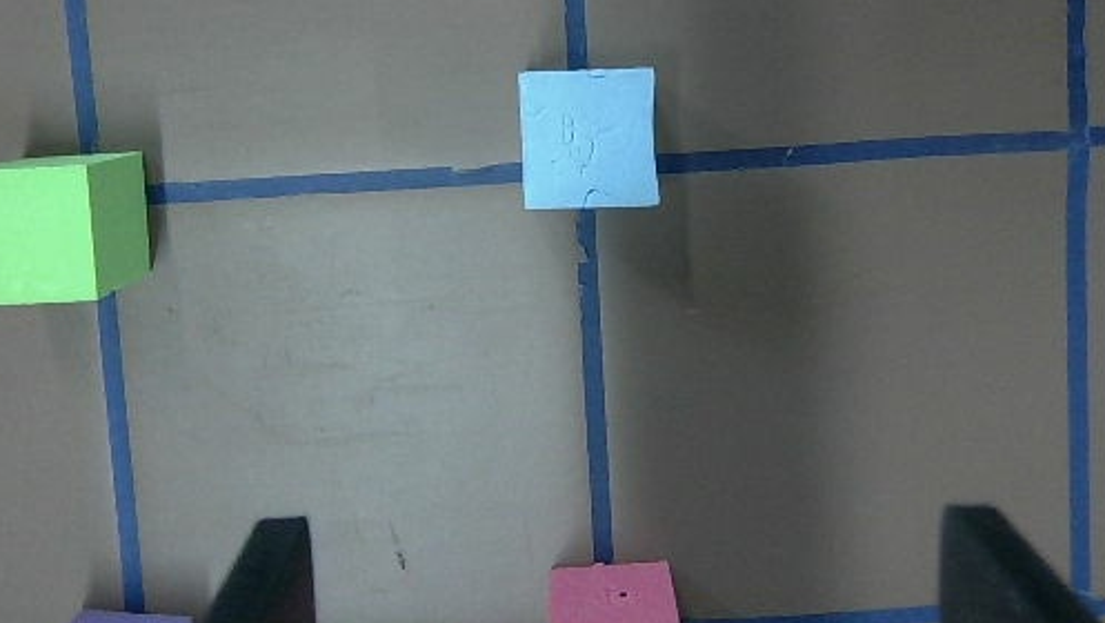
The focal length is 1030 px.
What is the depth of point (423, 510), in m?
0.518
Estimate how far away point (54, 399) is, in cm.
51.5
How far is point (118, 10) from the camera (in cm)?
49.8
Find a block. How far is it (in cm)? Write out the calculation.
Pixel: (52, 228)
Endpoints: (45, 159), (57, 301)
Apparent span = √((57 - 45)² + (301 - 159)²) = 143 px
Real span ≈ 6.2 cm
Distance from the camera = focal length × real span / apparent span = 1030 × 6.2 / 143 = 44.7 cm
